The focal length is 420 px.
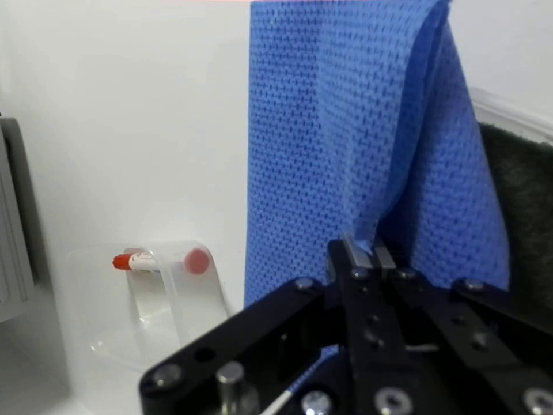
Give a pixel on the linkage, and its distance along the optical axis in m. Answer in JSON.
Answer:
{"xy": [242, 328], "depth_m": 0.100}

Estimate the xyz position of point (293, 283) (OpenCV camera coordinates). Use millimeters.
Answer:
(5, 22, 120)

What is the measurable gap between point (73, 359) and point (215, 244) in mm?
406

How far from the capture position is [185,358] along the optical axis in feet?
0.299

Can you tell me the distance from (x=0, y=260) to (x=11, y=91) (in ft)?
0.705

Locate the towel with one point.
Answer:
(334, 155)

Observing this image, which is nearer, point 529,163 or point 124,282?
point 529,163

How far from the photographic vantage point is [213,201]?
34.1 cm

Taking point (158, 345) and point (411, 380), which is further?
point (158, 345)

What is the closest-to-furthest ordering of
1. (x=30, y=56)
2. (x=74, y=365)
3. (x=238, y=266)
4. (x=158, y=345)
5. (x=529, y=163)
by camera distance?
(x=529, y=163) < (x=238, y=266) < (x=158, y=345) < (x=30, y=56) < (x=74, y=365)

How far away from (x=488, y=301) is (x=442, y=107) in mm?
70

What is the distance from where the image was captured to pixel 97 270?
499 mm

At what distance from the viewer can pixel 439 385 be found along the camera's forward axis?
0.282 feet

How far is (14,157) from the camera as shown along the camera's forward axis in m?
0.574

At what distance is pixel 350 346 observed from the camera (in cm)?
9.1

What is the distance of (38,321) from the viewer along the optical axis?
0.674 m

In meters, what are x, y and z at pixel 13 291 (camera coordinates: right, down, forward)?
(-0.348, 0.111, 0.569)

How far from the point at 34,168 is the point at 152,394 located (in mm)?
547

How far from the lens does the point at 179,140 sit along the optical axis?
0.351m
